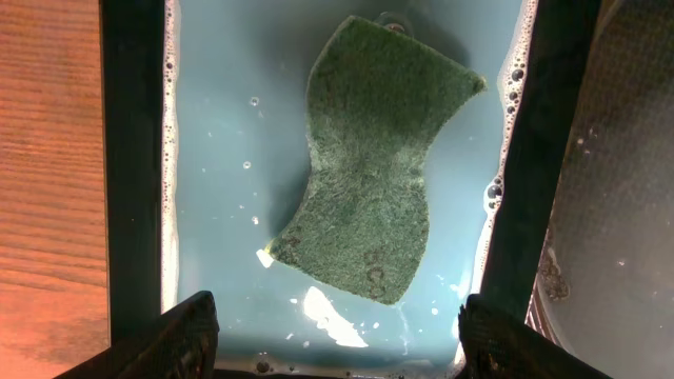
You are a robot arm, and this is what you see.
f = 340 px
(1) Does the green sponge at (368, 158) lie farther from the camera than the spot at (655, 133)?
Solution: Nope.
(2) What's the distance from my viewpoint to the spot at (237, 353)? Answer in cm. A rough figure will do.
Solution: About 19 cm.
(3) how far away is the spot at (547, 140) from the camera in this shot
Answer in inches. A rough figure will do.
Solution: About 6 in.
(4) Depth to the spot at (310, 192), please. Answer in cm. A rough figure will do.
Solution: About 16 cm.
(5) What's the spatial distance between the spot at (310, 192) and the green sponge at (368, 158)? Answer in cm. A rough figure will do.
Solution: About 3 cm.
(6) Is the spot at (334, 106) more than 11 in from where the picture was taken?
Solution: Nope.
